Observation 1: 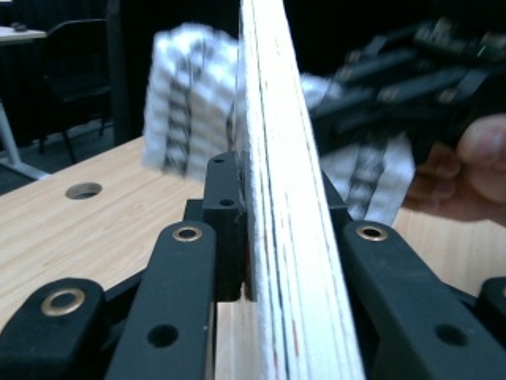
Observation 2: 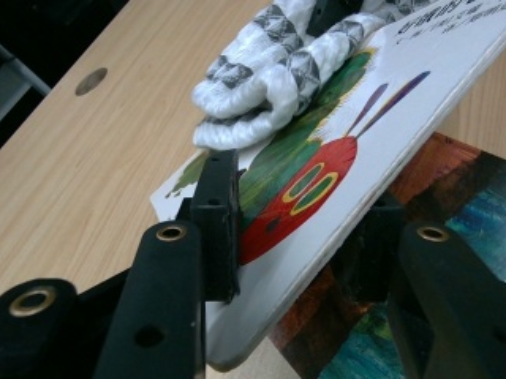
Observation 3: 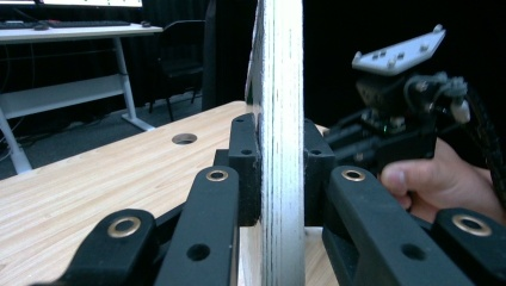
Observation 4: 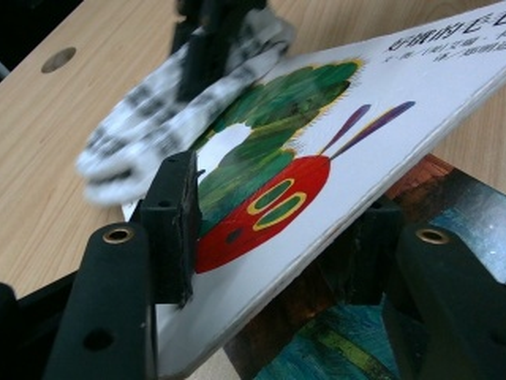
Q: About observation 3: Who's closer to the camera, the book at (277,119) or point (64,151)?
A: I'd say the book at (277,119).
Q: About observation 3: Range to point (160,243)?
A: It's 2.5 inches away.
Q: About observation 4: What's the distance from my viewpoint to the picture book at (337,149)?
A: I'd estimate 3.9 inches.
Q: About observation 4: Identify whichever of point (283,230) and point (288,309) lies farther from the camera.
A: Point (288,309), I'd say.
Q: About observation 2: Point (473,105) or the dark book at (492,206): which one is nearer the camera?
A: The dark book at (492,206) is nearer the lens.
